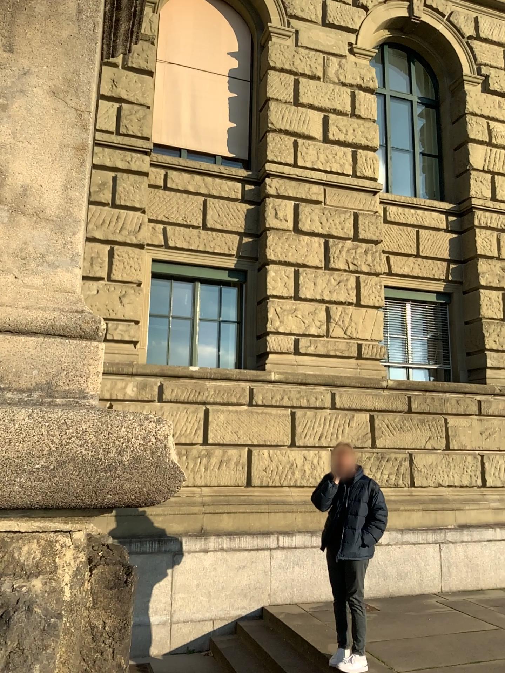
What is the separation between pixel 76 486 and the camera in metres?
0.81

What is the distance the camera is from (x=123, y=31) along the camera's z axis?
150cm

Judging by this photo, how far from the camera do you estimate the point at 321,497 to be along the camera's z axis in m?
4.98

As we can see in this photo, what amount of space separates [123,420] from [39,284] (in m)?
0.35

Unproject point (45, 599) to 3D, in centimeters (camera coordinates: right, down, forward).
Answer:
(-31, 41, 85)

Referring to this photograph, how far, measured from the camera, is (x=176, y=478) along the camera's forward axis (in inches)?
33.5

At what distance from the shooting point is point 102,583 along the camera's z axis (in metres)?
0.95

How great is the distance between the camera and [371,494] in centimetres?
484

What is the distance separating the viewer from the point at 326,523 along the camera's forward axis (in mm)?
4957

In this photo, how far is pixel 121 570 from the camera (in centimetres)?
99

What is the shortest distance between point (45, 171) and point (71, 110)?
0.45 feet

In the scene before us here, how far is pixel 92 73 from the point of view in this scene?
114 centimetres

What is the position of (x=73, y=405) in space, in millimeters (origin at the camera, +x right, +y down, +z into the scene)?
(-279, 119, 881)

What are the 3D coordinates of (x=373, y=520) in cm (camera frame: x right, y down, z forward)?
(104, 163, 478)

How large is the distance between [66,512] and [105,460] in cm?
18
